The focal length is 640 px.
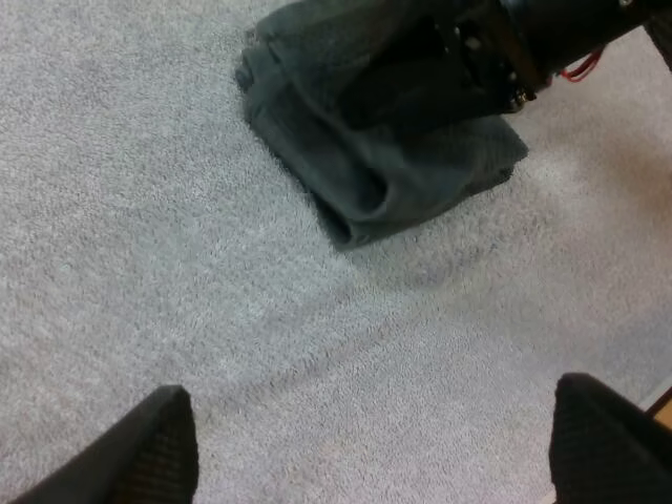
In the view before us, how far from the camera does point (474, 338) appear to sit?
385mm

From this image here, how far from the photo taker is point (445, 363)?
0.370m

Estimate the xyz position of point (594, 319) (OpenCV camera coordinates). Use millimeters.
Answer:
(165, 38, 434)

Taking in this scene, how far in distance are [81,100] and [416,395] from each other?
23.4 centimetres

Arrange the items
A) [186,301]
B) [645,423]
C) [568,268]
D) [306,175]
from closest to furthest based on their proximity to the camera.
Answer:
[645,423], [186,301], [306,175], [568,268]

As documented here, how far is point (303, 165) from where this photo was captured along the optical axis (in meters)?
0.360

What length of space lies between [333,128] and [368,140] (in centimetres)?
2.2

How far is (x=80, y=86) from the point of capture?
32.8 cm

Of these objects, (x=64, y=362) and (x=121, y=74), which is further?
(x=121, y=74)

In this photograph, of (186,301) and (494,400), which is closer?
(186,301)

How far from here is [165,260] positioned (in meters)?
0.318

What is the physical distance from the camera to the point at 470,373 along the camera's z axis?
0.375 meters

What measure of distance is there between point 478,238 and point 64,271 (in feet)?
0.801

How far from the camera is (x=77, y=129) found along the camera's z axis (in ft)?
1.050

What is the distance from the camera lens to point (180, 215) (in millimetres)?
329

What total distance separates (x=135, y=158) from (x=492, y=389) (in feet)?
0.779

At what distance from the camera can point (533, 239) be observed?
43.4 cm

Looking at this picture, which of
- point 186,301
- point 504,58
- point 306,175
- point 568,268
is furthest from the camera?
point 568,268

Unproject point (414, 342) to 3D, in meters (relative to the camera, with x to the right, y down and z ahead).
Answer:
(0.037, 0.045, 0.366)

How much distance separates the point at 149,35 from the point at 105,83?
0.042 metres

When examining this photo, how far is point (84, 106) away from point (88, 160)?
0.030m

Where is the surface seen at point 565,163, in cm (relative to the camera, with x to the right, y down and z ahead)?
(15.9, -7.4, 47.3)
